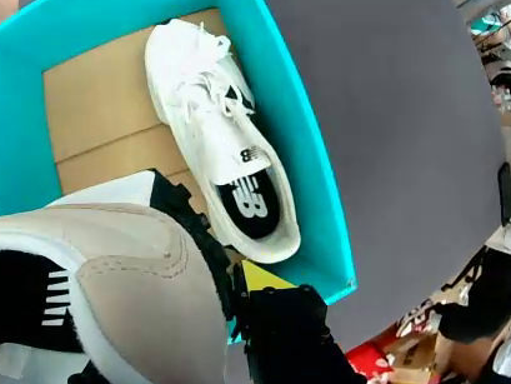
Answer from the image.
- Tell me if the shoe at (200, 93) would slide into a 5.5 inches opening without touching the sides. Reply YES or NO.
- YES.
